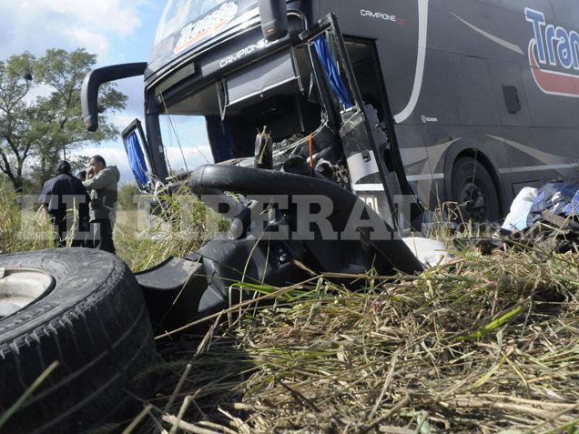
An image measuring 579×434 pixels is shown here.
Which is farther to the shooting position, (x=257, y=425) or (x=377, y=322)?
(x=377, y=322)

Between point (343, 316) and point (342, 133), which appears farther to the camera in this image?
point (342, 133)

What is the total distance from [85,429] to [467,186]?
5.06 metres

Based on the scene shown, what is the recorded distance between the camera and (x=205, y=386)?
138 centimetres

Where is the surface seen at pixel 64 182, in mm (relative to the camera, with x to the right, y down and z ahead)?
(-2472, -379, 5547)

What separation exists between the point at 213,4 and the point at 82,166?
97.2 feet

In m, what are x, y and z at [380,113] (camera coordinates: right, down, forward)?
(0.86, -0.99, 4.90)

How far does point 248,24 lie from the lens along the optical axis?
4.45 meters

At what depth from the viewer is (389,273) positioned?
2.03m

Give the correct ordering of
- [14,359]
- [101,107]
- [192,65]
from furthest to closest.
[101,107] → [192,65] → [14,359]

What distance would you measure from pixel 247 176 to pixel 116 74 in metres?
4.75

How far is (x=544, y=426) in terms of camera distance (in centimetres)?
93

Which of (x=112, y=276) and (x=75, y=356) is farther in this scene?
(x=112, y=276)

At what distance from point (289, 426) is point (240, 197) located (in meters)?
1.52

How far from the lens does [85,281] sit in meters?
1.48

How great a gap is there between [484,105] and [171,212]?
426 centimetres

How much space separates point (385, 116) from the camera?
15.7 feet

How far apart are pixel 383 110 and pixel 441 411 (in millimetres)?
4017

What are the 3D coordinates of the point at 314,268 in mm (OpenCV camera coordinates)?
(98, 203, 2001)

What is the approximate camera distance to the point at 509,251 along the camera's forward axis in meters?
2.35

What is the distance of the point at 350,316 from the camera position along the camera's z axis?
64.3 inches

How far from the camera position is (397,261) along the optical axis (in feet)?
6.47

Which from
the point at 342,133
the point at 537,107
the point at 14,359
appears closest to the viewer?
the point at 14,359
